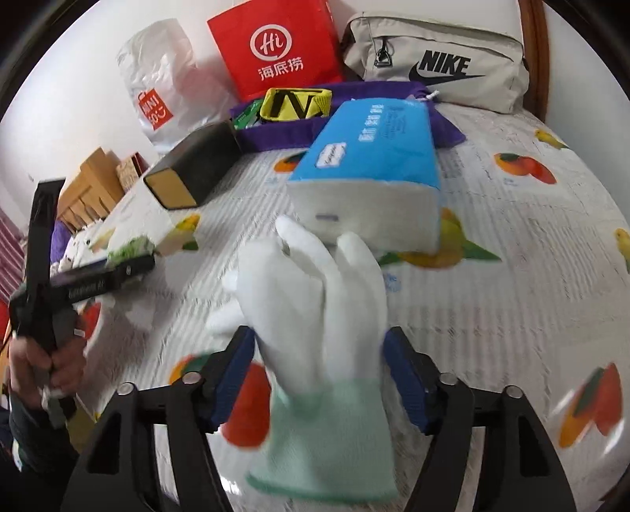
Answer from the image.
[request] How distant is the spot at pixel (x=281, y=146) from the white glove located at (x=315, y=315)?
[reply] 0.251 meters
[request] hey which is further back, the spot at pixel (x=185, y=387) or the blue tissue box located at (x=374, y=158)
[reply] the blue tissue box located at (x=374, y=158)
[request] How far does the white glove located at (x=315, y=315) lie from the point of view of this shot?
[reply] 0.116 meters
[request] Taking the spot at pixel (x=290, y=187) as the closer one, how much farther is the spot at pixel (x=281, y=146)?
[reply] 0.149 meters
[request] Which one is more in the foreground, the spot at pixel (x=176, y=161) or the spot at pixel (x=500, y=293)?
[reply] the spot at pixel (x=500, y=293)
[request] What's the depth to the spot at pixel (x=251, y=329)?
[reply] 0.111 meters
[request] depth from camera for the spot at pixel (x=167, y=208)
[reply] 0.272 meters
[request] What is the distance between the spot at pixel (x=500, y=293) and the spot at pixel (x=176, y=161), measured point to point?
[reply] 0.313 meters
